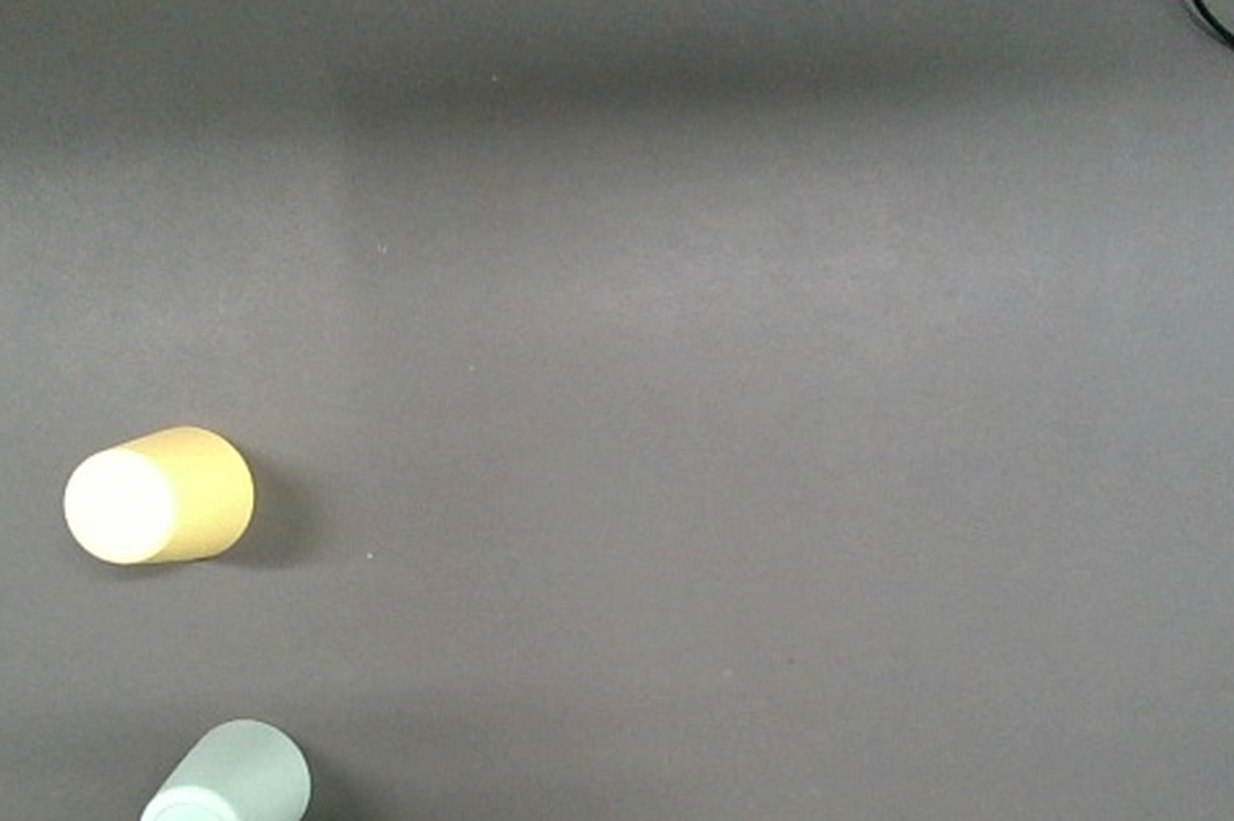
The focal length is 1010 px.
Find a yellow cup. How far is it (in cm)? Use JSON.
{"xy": [170, 493], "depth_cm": 50.0}
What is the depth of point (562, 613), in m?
0.583
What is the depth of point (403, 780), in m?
0.599
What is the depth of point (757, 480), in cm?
57.1
